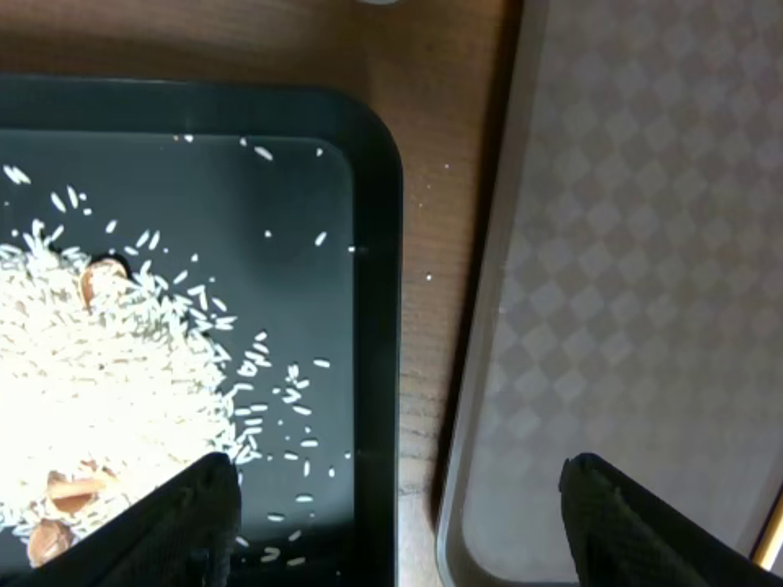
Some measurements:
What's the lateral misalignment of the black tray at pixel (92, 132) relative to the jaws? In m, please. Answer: 0.098m to the left
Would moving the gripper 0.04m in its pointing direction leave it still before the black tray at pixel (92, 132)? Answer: yes
